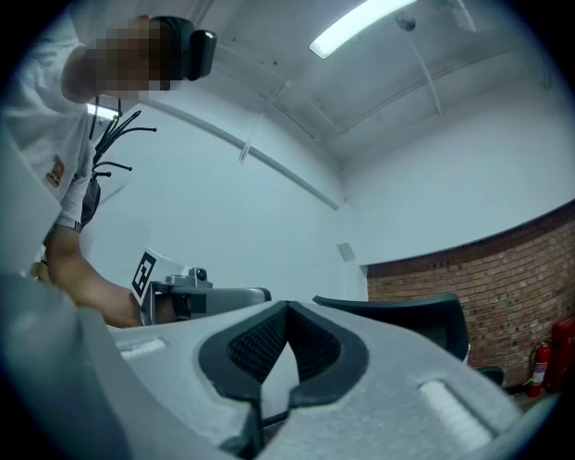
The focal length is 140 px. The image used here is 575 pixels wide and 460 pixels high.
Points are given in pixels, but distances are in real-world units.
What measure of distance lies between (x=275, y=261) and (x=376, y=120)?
2345 mm

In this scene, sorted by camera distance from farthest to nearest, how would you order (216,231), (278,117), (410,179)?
(278,117) > (410,179) > (216,231)

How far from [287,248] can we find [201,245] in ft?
2.089

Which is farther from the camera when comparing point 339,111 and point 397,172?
point 339,111

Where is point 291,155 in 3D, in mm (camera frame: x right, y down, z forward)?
(45, -835, 1457)

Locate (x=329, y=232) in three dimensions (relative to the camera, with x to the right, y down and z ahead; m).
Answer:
(0.490, 0.027, 1.588)

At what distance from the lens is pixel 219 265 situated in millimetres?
790

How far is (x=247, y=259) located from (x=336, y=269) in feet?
3.403

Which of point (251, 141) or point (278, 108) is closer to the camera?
point (251, 141)

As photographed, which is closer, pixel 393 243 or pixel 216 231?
pixel 216 231

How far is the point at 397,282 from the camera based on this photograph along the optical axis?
3.956 ft

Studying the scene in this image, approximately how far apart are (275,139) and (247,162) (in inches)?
19.98

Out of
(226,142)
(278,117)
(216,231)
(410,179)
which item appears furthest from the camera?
(278,117)

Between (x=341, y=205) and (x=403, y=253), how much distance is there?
989 millimetres

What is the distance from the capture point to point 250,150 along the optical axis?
1.150m

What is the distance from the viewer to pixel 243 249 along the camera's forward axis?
91.5cm

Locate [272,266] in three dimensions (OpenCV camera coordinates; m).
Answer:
(-0.113, 0.271, 1.015)

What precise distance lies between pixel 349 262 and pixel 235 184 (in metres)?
1.484

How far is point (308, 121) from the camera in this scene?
182.1 cm

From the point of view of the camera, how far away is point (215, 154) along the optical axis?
0.951 meters

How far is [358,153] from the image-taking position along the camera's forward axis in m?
2.048

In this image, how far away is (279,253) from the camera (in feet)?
3.561

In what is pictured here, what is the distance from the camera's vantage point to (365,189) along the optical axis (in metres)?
1.757
